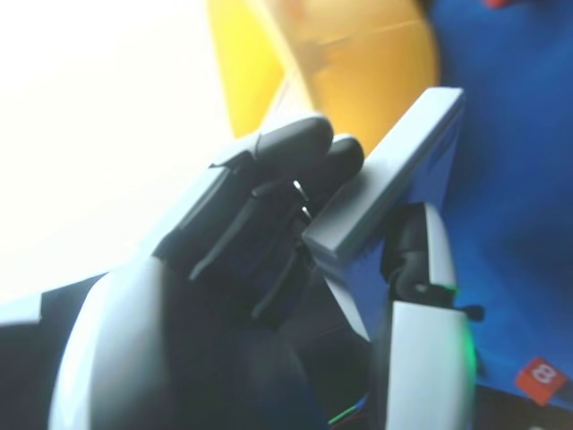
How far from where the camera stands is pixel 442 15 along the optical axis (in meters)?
0.18

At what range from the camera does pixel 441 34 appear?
0.611ft

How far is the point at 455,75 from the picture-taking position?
0.625 feet
